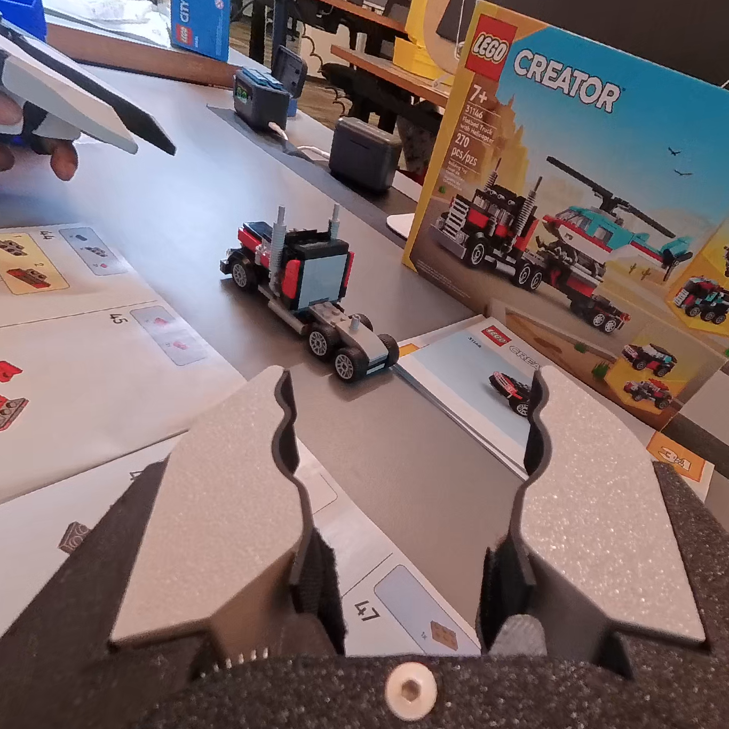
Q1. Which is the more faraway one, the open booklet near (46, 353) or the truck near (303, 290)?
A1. That's the truck.

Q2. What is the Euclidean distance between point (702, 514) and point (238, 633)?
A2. About 0.08 m.

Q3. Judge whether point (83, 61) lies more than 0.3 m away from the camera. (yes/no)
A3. Yes.

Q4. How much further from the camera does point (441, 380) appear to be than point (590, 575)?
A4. That's about 0.21 m.

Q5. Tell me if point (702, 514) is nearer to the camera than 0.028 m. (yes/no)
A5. No.

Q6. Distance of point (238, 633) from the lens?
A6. Point (238, 633) sits about 0.06 m away.

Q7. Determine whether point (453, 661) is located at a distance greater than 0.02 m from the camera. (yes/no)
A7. Yes.

